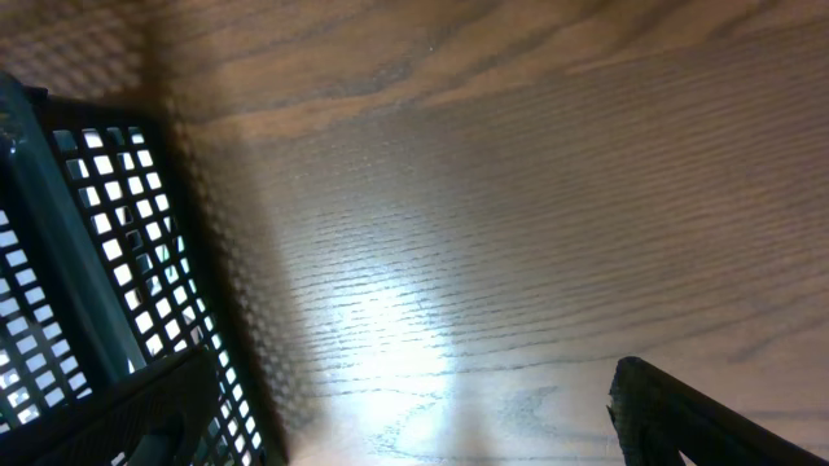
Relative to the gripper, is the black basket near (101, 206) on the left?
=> yes
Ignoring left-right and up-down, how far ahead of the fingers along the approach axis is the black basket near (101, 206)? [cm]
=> ~10.0cm
